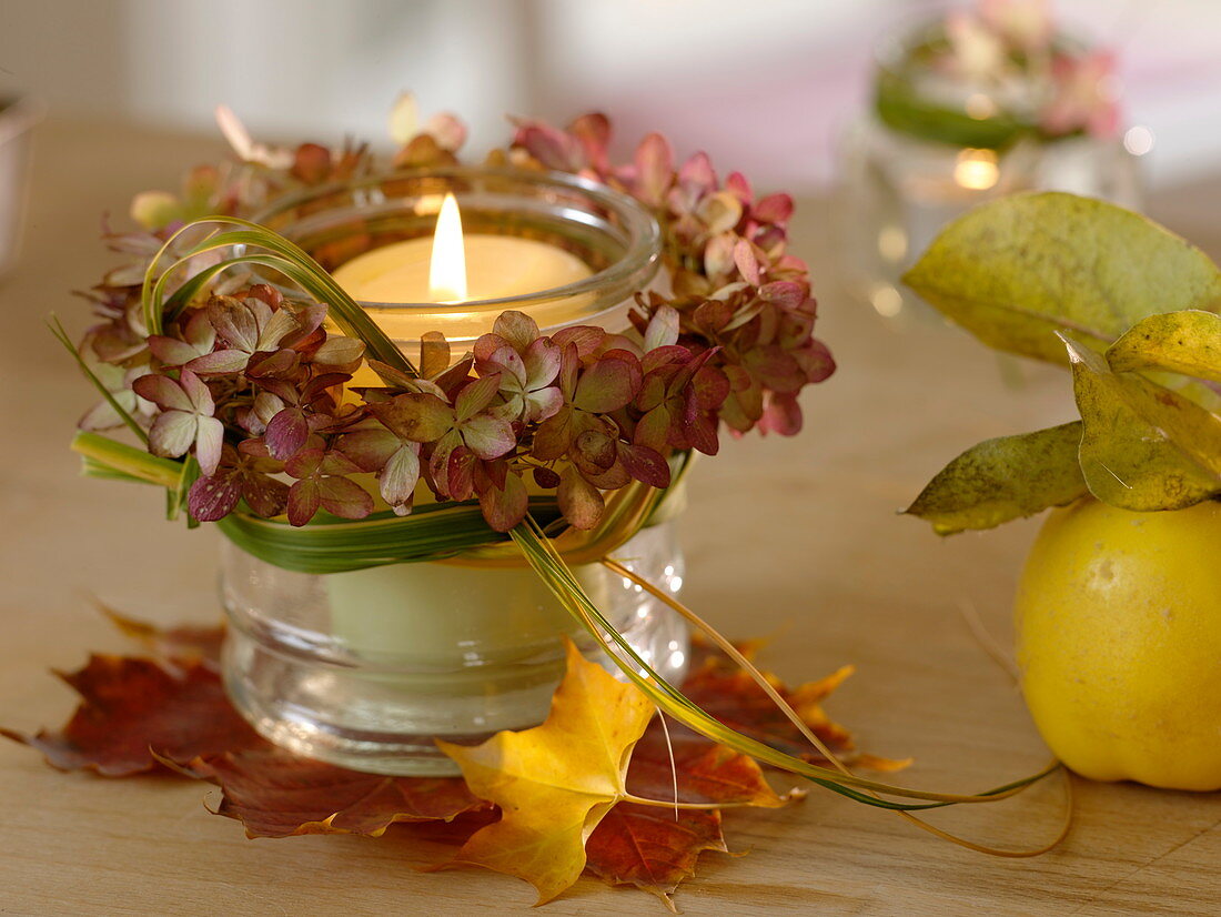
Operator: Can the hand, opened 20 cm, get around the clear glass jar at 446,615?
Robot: yes
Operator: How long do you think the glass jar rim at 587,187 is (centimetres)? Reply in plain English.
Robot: The true length of the glass jar rim at 587,187, not its pixel size, is 8.6 cm.
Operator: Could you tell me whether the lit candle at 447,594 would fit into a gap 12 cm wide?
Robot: yes
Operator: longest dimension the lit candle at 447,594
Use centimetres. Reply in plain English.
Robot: Tip to tip, the lit candle at 447,594 measures about 11.2 cm.
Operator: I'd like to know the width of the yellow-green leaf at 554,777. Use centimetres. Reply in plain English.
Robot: Measured across, the yellow-green leaf at 554,777 comes to 4.5 cm.
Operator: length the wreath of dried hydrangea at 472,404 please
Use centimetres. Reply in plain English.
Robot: The span of the wreath of dried hydrangea at 472,404 along its longest direction is 13.6 cm.
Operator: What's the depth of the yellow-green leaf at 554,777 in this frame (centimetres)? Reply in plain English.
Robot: The yellow-green leaf at 554,777 appears at a camera distance of 43.8 cm.
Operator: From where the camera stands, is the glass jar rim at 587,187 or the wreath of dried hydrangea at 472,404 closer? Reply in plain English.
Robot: Of the wreath of dried hydrangea at 472,404 and the glass jar rim at 587,187, the one nearer the lens is the wreath of dried hydrangea.
